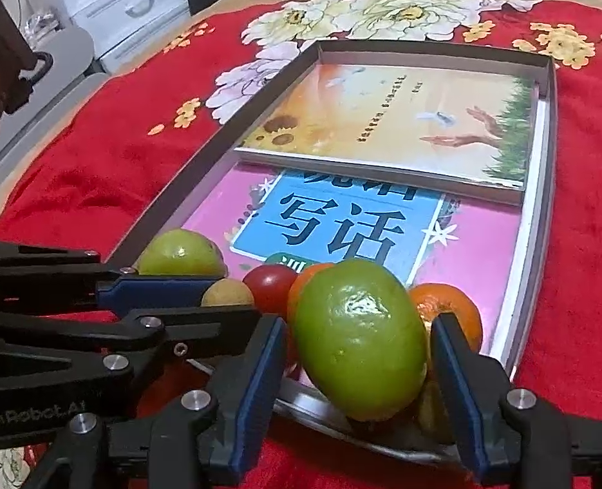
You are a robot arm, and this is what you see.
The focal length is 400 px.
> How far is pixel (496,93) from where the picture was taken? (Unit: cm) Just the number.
26.2
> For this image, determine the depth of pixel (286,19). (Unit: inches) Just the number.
18.2
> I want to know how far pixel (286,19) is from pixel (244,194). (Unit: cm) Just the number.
32.0
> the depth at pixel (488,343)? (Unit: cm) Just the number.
16.0
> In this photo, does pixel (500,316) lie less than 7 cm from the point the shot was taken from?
No
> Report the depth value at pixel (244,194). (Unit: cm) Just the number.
27.6
